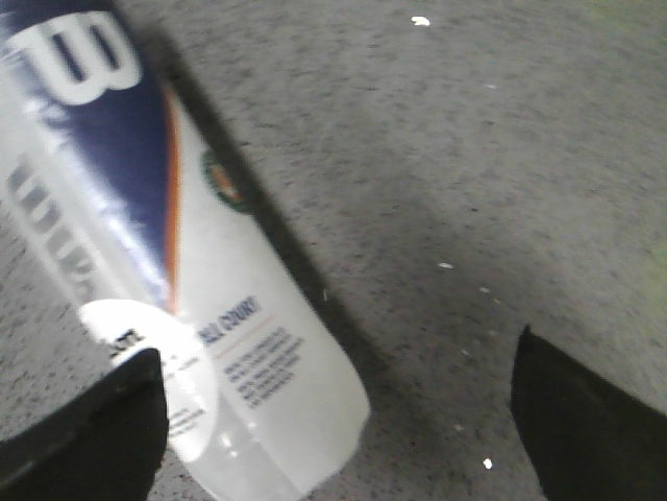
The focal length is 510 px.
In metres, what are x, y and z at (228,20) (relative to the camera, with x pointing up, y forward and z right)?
(0.103, 0.241, -0.051)

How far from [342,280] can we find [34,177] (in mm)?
134

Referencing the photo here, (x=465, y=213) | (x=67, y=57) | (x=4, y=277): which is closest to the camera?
(x=67, y=57)

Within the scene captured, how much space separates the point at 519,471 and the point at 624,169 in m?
0.166

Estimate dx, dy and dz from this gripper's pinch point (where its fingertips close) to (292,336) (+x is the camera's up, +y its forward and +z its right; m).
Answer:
(-0.004, 0.072, -0.018)

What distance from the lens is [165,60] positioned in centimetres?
23.7

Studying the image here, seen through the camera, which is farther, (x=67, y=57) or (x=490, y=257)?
(x=490, y=257)

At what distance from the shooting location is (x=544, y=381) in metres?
0.100

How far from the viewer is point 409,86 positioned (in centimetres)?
25.5

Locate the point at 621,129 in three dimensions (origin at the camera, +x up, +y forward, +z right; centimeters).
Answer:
(5.8, 27.4, 15.1)

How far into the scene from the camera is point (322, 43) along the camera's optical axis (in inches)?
9.78

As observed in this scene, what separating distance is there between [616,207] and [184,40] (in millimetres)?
233

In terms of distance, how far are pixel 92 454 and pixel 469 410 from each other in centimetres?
20.7

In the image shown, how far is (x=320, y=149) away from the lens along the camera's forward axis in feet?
0.811

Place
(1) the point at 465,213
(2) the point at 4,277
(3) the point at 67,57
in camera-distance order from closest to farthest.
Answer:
(3) the point at 67,57 → (2) the point at 4,277 → (1) the point at 465,213

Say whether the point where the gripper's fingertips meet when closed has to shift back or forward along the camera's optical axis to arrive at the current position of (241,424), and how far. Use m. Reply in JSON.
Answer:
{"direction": "forward", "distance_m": 0.056}

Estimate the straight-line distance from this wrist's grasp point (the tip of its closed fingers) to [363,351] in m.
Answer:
0.132

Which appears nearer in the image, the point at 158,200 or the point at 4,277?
the point at 158,200

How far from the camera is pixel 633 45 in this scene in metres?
0.276

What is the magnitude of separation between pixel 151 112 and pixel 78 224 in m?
0.046

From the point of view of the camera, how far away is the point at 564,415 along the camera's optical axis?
0.093 meters

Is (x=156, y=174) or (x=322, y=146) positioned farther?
(x=322, y=146)

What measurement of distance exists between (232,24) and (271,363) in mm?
159

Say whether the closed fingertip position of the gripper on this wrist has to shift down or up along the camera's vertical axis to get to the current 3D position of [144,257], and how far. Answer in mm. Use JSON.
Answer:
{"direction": "up", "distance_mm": 26}

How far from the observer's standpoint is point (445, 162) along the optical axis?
0.845 ft

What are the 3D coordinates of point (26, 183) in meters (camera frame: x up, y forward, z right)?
(0.018, 0.168, -0.101)

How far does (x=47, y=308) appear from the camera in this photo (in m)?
0.225
